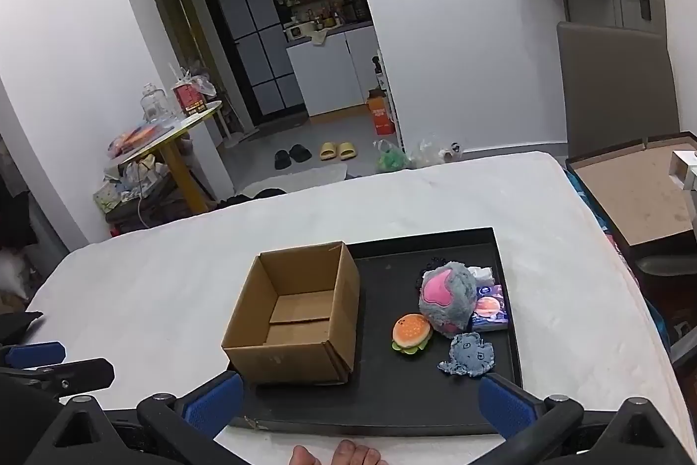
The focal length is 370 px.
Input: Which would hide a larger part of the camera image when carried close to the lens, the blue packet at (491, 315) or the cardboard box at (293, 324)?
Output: the cardboard box
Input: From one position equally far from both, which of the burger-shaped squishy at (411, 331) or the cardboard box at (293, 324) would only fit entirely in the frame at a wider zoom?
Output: the cardboard box
